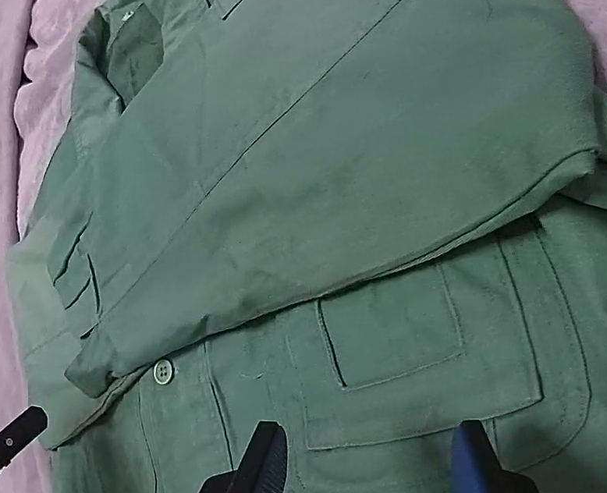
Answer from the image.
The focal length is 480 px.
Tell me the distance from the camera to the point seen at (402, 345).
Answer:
17.4 cm
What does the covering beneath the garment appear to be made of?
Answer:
Soft, plush fabric
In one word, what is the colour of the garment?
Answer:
Green
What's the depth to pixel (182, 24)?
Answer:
30.3 cm
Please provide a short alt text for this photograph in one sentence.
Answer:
A green buttoned garment with a sleeve folded across it lies on a pale purple blanket.
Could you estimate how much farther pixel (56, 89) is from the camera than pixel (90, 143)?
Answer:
10.3 cm
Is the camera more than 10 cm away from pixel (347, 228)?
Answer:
yes
